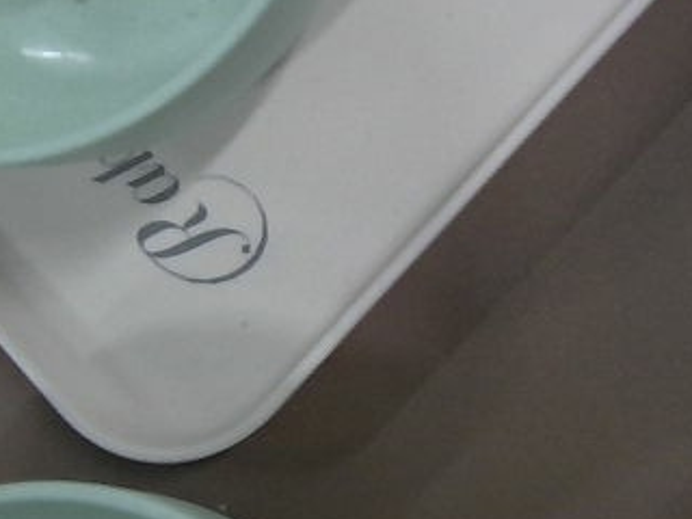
How far does the camera sit from the spot at (178, 496), in m? No need to be exact. Digits only. -> 0.23
Depth estimate for the spot at (288, 485), please. Measure in m. No need to be exact. Digits only. -> 0.22
What is the distance between the camera and the spot at (135, 427), in m? No need to be exact. Digits only. -> 0.23
